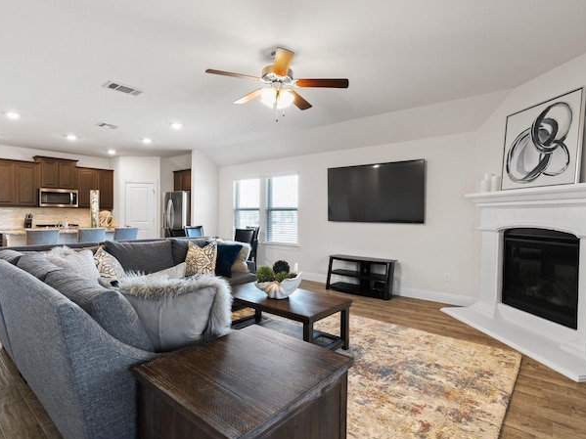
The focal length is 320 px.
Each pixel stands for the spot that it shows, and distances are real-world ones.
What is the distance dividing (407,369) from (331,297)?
829 millimetres

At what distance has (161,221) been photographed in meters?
8.15

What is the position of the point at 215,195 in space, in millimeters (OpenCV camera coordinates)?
(-1841, -583, 7535)

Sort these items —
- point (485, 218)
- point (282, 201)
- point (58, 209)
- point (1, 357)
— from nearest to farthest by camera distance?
point (1, 357) < point (485, 218) < point (282, 201) < point (58, 209)

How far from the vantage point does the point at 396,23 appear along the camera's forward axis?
2386 millimetres

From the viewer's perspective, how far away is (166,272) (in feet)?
11.0

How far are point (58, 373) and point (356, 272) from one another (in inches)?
169

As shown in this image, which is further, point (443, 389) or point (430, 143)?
point (430, 143)

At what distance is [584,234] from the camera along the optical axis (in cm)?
276

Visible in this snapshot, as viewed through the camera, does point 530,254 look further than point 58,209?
No

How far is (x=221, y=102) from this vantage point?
161 inches

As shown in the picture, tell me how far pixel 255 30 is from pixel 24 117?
444 centimetres

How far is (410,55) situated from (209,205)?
5.59 meters

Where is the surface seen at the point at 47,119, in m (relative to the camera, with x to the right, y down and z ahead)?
(-3.83, -1.55, 4.88)

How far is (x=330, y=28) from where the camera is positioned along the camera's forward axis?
7.99ft

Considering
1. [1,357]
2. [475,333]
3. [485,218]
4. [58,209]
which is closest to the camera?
[1,357]

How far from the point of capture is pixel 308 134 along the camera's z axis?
548 centimetres

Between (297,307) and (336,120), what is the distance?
3202mm

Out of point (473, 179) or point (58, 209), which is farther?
point (58, 209)

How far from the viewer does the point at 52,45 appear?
269cm

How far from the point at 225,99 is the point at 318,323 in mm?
2934

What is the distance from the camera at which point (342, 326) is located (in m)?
2.87

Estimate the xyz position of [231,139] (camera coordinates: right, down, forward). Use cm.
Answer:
(-120, -156, 614)
